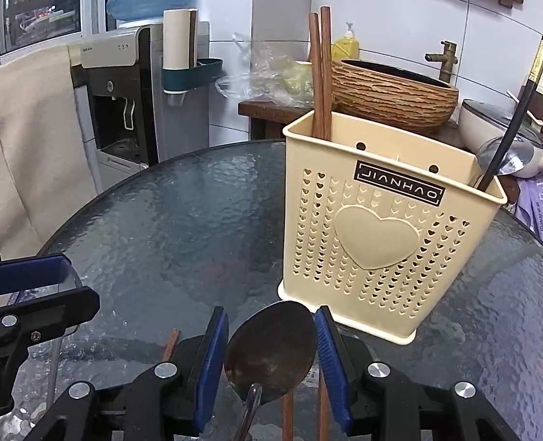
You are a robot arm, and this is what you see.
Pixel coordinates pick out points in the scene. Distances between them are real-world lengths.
Input: Pixel x=233, y=61 from pixel x=368, y=58, distance?
Output: 52.1 centimeters.
Input: For this image, determine the depth of pixel x=498, y=248.
Output: 34.4 centimeters.
Input: Say the depth of pixel x=167, y=224.
Output: 35.0 centimeters.
Input: Is pixel x=233, y=61 nearer to the point the photo was taken from than pixel x=368, y=58?
Output: Yep.
Input: What distance is pixel x=19, y=290 from the camera at?
Output: 11.4 centimeters.
